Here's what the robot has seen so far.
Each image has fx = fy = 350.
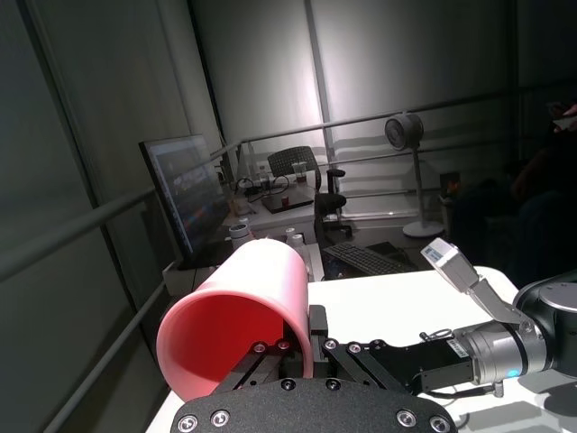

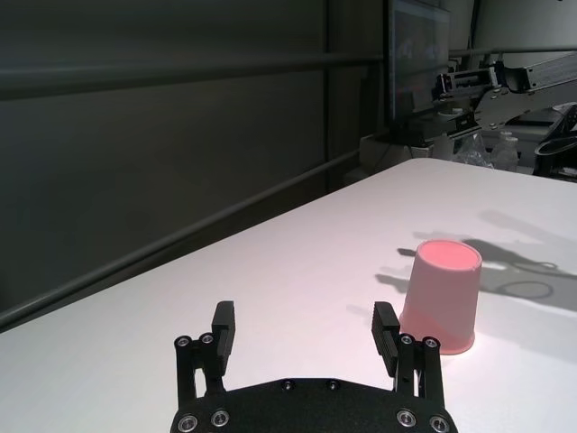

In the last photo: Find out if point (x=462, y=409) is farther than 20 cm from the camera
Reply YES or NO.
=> YES
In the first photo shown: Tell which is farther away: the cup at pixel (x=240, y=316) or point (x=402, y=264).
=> Point (x=402, y=264)
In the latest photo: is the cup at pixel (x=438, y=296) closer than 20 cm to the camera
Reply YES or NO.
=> NO
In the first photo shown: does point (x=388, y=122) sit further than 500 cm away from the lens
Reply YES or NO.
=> NO
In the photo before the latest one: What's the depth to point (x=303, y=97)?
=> 313 cm
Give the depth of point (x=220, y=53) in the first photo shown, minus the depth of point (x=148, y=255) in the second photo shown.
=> 238 cm
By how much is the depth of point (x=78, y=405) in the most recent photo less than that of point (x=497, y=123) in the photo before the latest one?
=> 260 cm
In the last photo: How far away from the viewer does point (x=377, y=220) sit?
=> 56 cm
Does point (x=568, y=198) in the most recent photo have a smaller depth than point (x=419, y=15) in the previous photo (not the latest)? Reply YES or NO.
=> YES
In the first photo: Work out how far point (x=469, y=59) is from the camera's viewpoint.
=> 276 cm
